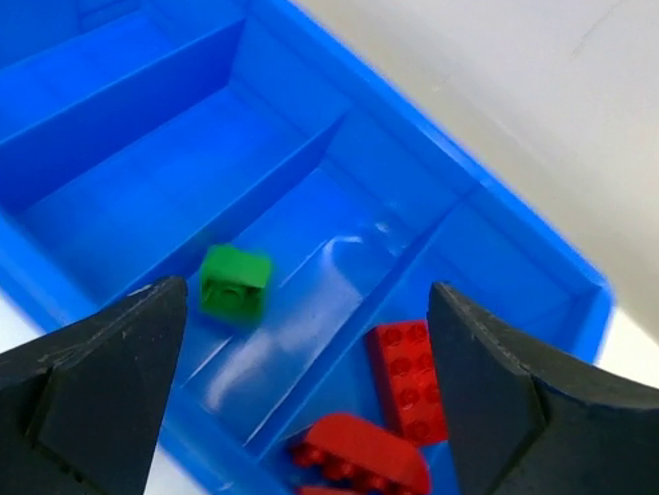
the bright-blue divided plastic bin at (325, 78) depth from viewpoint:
11.4 inches.
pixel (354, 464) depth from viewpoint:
9.0 inches.
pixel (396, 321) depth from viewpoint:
12.0 inches.
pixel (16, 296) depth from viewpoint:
8.6 inches.
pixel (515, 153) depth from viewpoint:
16.5 inches.
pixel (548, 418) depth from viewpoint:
2.8 inches.
